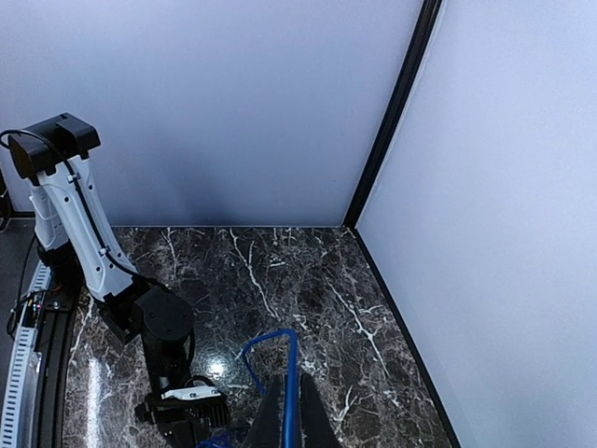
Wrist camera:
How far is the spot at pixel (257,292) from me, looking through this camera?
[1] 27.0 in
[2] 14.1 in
[1]

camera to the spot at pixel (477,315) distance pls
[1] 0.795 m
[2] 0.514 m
[2]

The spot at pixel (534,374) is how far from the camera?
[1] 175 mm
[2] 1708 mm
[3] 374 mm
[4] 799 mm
[3]

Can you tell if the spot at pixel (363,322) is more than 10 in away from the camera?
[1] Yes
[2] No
[1]

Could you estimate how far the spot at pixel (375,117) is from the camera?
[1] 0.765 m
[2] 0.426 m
[1]

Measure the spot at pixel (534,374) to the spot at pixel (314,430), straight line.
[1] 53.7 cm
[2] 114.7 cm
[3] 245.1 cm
[1]

